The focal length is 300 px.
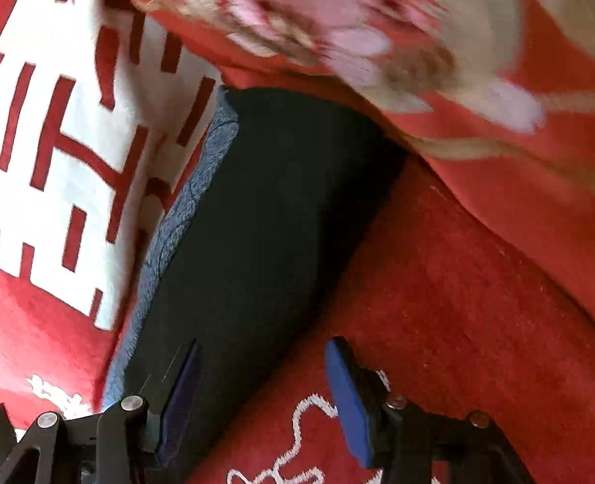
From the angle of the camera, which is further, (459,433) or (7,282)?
(7,282)

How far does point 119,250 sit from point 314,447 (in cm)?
24.7

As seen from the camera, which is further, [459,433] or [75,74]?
[75,74]

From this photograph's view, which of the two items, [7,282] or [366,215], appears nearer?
[366,215]

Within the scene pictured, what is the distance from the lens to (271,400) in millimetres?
131

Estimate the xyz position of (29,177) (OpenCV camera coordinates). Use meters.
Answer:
(-0.251, -0.069, 0.196)

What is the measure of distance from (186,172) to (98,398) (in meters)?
0.41

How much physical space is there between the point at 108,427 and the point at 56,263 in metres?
0.28

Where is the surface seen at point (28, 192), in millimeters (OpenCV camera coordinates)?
(-257, -56, 200)

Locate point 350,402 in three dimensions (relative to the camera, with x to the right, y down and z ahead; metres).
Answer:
(0.017, 0.049, 0.082)

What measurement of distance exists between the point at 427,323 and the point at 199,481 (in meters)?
0.19

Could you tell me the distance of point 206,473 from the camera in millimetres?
153

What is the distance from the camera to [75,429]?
2.16 inches

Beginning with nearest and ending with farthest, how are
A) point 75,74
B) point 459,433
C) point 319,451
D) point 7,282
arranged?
point 459,433 < point 319,451 < point 75,74 < point 7,282

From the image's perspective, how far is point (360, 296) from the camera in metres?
0.12

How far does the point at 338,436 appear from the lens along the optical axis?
4.04 inches

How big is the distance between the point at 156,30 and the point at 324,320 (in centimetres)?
25.8

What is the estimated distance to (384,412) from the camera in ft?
0.24

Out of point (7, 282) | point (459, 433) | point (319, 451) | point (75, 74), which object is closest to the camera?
point (459, 433)

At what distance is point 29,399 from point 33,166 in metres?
0.48

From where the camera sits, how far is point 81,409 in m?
0.35

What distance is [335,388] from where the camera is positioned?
97mm

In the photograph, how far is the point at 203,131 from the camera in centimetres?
27.3
